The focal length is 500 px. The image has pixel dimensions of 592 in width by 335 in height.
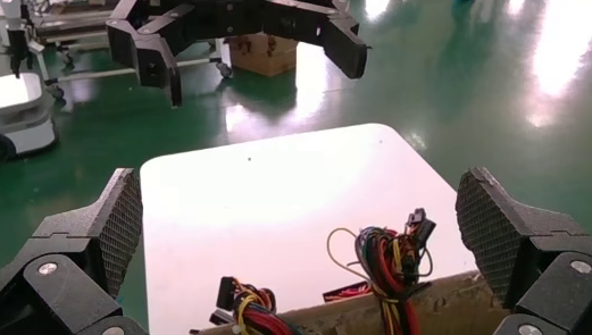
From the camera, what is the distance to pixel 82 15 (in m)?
3.013

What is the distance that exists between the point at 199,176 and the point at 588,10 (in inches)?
169.93

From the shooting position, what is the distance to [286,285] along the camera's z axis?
2.507ft

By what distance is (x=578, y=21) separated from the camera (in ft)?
13.079

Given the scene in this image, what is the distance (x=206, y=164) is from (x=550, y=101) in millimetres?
2456

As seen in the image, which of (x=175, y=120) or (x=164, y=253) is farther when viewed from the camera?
(x=175, y=120)

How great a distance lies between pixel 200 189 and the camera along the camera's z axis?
97.4 centimetres

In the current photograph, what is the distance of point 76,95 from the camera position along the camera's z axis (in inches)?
116.06

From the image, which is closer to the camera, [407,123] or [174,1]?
[174,1]

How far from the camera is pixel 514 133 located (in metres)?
2.582

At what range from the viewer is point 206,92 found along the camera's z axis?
9.773 ft

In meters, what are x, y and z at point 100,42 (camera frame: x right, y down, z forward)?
(-1.466, -0.935, 3.586)

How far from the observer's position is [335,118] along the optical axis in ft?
8.881

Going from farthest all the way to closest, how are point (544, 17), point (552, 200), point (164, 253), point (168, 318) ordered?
point (544, 17) > point (552, 200) > point (164, 253) > point (168, 318)

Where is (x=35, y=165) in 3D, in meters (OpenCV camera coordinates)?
(-1.266, -0.011, 2.319)

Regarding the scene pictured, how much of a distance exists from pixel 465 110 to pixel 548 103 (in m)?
0.483

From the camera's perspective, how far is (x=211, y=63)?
11.030ft

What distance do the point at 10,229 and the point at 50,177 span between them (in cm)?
36.4

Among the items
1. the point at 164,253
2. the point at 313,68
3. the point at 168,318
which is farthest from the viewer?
the point at 313,68

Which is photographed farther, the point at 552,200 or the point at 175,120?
the point at 175,120

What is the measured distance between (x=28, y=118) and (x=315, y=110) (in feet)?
4.830

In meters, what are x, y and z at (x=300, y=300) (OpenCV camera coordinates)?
(0.005, 0.197, 0.742)

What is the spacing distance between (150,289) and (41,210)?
1546 mm
